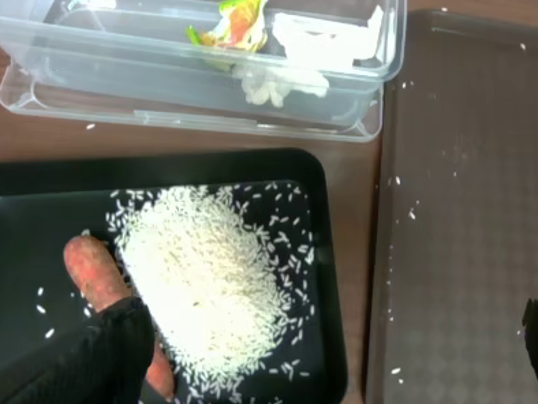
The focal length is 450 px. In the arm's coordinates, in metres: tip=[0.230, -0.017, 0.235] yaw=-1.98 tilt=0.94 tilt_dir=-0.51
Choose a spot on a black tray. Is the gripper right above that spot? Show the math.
Black tray: pixel (7, 209)
Going straight down, the gripper lands at: (285, 367)
Gap right in the image ≈ -0.217 m
Gap up in the image ≈ 0.106 m
Image right, in the arm's axes = (cos(yaw), sin(yaw)) = (cos(-1.98), sin(-1.98)) = (-0.398, -0.917)
Image up, in the arm's axes = (-sin(yaw), cos(yaw)) = (0.917, -0.398)
Move = gap right · image right + gap up · image up = -0.217 · (-0.398, -0.917) + 0.106 · (0.917, -0.398) = (0.184, 0.157) m
Goal = tip + move = (0.230, -0.017) + (0.184, 0.157) = (0.414, 0.140) m
Distance to move = √(0.184² + 0.157²) = 0.242 m
Lined up (within 0.02 m)? 0.242 ≥ 0.02, so no
